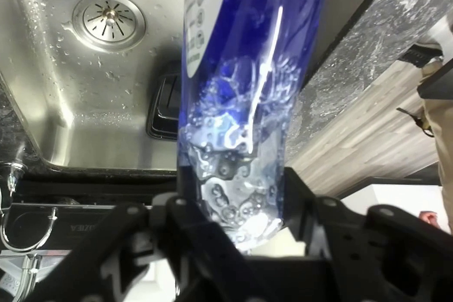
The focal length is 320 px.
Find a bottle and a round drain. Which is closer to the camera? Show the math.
Bottle: at (250, 28), depth ≈ 15.0 cm
Round drain: at (108, 19), depth ≈ 50.7 cm
Comparison: 15.0 < 50.7
Closer: bottle
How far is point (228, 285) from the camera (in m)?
0.074
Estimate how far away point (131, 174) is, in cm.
69.2
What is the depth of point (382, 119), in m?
2.262
